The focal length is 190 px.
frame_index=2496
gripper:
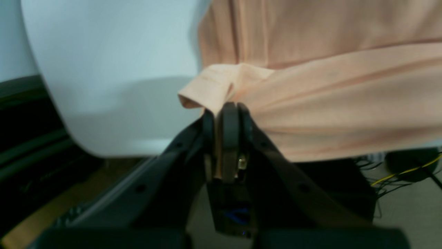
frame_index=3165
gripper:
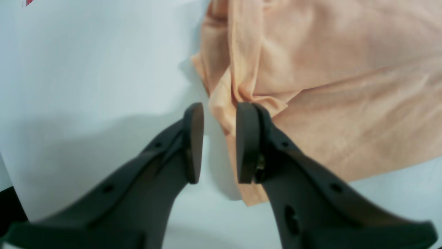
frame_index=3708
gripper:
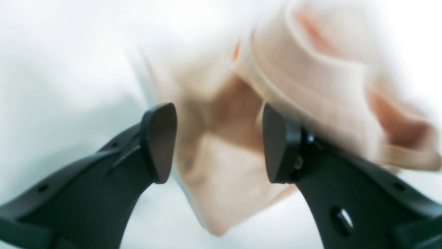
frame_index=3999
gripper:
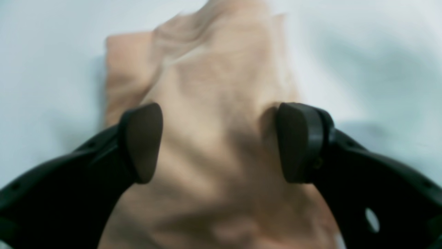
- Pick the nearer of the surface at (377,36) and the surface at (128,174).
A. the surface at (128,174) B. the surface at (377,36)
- A. the surface at (128,174)
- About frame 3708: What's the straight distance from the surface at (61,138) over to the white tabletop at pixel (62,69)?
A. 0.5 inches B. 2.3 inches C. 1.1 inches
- B. 2.3 inches
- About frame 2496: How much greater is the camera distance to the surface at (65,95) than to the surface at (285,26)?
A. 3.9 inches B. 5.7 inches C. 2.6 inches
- A. 3.9 inches
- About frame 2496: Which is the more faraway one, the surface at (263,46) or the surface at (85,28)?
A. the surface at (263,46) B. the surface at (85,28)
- B. the surface at (85,28)
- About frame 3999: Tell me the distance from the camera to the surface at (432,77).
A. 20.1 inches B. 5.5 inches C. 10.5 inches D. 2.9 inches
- B. 5.5 inches
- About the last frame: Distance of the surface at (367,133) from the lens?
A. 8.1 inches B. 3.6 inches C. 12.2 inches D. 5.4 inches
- D. 5.4 inches
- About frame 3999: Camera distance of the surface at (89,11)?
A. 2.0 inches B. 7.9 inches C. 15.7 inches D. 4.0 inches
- B. 7.9 inches
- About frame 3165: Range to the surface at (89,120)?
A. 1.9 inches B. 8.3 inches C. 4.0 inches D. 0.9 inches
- B. 8.3 inches
